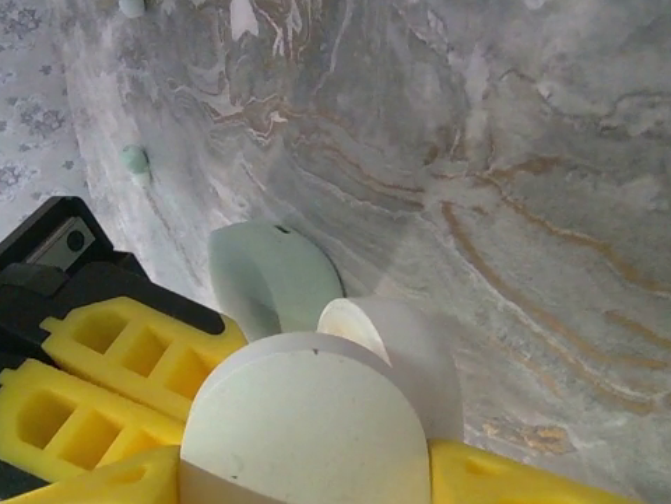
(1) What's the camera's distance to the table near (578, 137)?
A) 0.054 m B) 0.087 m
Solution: B
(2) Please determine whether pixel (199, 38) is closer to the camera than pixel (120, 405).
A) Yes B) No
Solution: B
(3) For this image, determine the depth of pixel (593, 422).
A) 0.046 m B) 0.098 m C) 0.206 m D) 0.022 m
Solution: B
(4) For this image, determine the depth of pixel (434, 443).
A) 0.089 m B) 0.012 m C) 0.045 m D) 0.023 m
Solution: A
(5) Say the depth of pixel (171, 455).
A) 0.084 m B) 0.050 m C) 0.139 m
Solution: A
